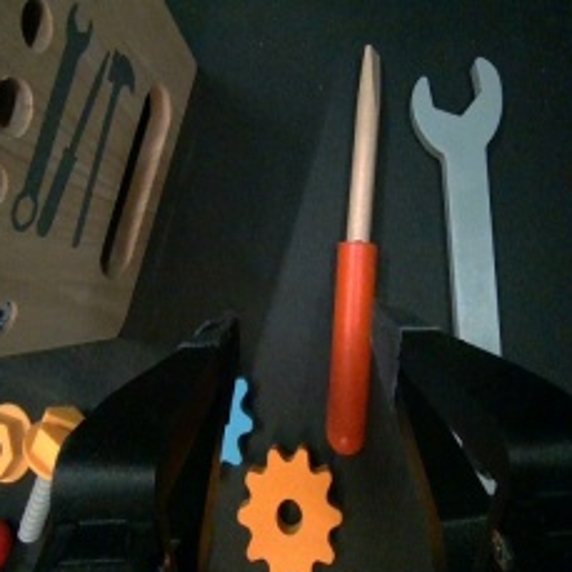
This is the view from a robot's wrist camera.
**Question:** I'd like the distance from the camera to the spot at pixel x=383, y=93.
**Answer:** 20.1 cm

**Question:** For this image, is the camera closer to the spot at pixel x=63, y=196 or not, when compared with the orange gear at x=290, y=518? Write 1 for yes and 0 for no.
**Answer:** 1

**Question:** Depth reading at the red-handled screwdriver at x=348, y=338?
**Answer:** 18.1 cm

**Question:** I want to know how far the red-handled screwdriver at x=348, y=338 is from the spot at pixel x=178, y=503.
**Answer:** 9.9 cm

